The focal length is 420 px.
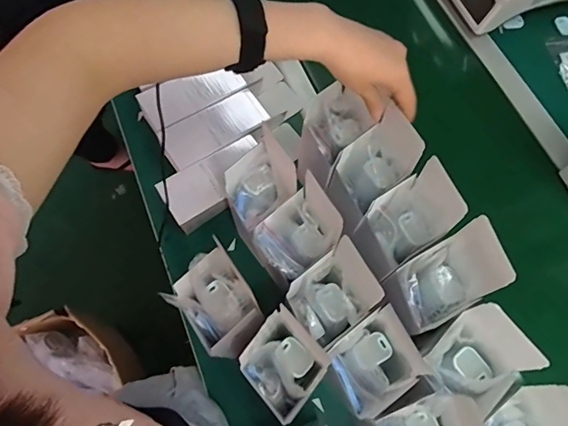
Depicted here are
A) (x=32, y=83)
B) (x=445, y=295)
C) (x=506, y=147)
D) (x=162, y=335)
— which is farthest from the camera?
(x=162, y=335)

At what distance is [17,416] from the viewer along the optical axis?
16.0cm

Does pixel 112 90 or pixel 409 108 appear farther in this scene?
pixel 409 108

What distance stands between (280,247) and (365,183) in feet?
0.470

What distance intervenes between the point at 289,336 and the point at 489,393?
0.680ft

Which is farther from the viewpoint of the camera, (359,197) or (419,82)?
(419,82)

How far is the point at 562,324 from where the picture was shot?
30.90 inches

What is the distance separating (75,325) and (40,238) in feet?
2.155

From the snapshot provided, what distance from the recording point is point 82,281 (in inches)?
59.19

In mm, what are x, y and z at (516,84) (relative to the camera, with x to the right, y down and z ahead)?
(412, -228, 751)

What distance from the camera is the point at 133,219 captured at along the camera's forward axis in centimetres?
154.2

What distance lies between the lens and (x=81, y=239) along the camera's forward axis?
1509 millimetres

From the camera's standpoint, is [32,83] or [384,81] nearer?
[32,83]

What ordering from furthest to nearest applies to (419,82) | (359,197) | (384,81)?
(419,82) > (359,197) > (384,81)

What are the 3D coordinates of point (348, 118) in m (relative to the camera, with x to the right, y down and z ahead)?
(0.083, -0.122, 0.549)

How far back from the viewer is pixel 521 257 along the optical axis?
834mm

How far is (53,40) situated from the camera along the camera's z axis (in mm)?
281

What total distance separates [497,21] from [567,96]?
178 millimetres

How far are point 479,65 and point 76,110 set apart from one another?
79.0cm

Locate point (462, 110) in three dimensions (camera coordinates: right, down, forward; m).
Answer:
(0.381, -0.219, 0.908)

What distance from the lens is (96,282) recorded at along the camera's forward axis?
1511mm

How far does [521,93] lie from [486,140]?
5.28 inches

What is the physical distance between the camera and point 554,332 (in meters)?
0.798
